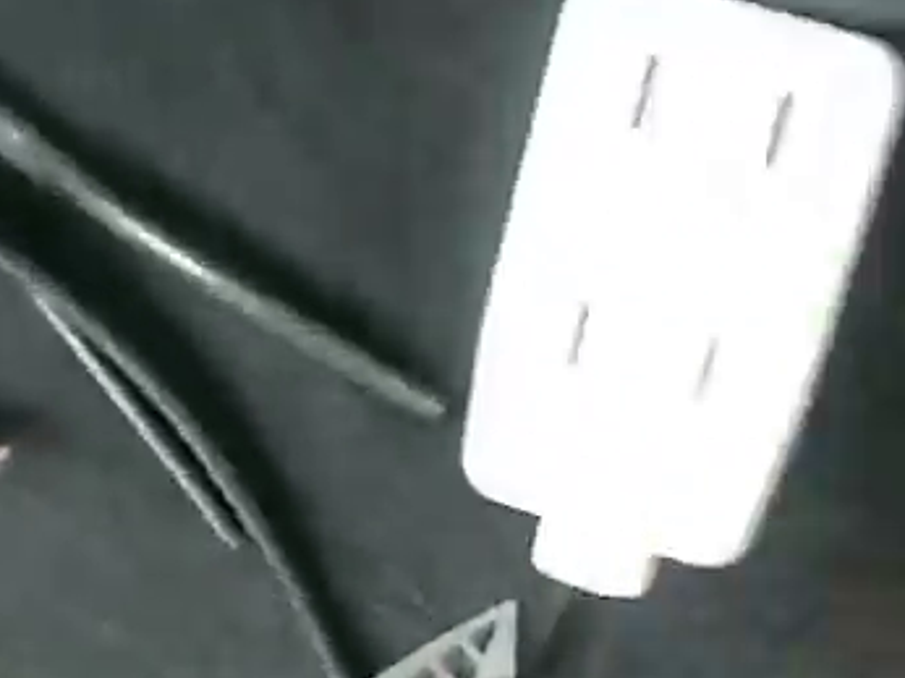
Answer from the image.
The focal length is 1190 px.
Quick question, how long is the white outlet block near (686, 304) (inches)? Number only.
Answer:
2.4
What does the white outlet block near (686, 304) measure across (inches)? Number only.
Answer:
1.4
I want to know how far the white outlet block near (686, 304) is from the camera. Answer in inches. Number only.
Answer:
4.7
